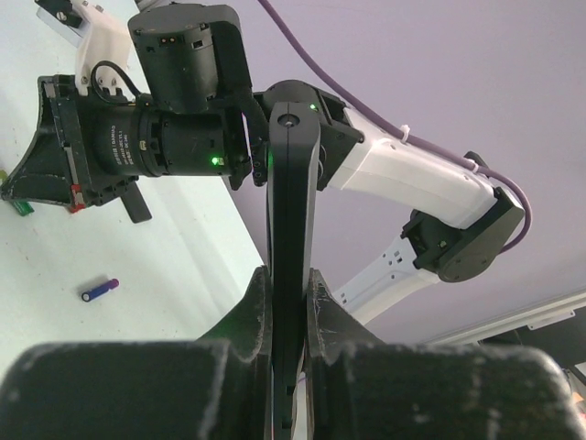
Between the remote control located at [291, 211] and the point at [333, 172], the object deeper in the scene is the point at [333, 172].
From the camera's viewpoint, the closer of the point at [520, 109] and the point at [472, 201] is the point at [472, 201].
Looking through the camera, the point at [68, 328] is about 12.5 inches away.
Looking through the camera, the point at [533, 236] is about 30.2 inches away.
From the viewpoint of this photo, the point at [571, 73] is 26.7 inches away.
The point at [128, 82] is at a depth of 11.1 inches.
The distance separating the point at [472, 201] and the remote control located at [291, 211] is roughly 12.6 inches.
